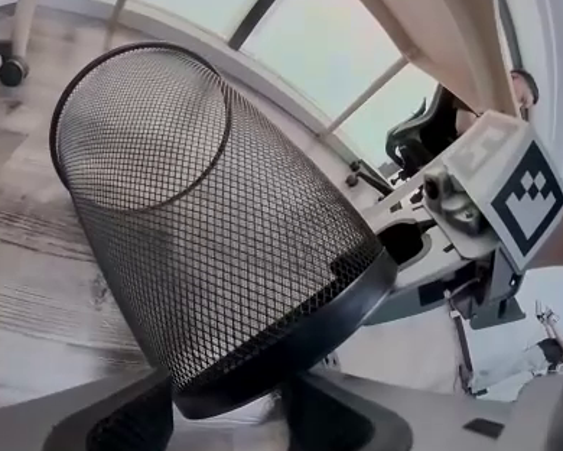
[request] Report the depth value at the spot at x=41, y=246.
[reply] 16.8 cm
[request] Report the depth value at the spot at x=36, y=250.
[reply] 16.2 cm
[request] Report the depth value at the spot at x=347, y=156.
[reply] 154.5 cm
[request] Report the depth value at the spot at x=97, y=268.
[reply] 21.1 cm
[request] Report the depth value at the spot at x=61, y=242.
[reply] 19.1 cm
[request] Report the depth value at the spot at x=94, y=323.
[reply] 17.6 cm
